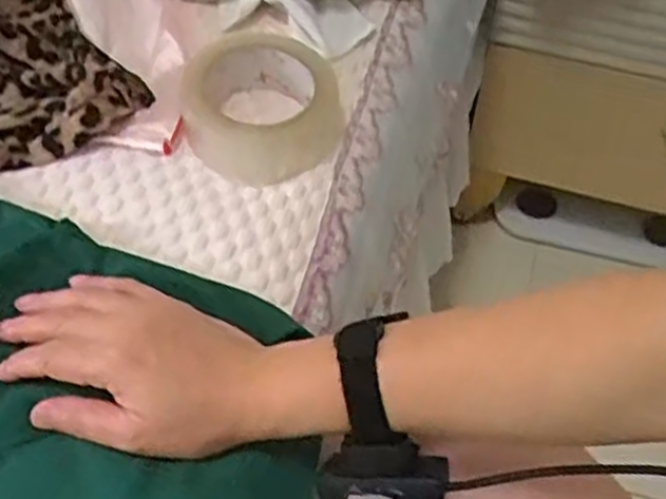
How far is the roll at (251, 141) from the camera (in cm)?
61.7
